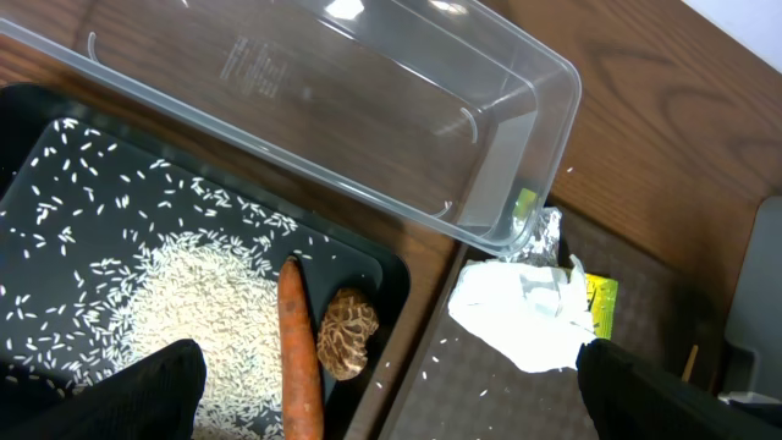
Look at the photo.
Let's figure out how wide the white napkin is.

Around 10.8 cm

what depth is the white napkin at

Around 30.9 cm

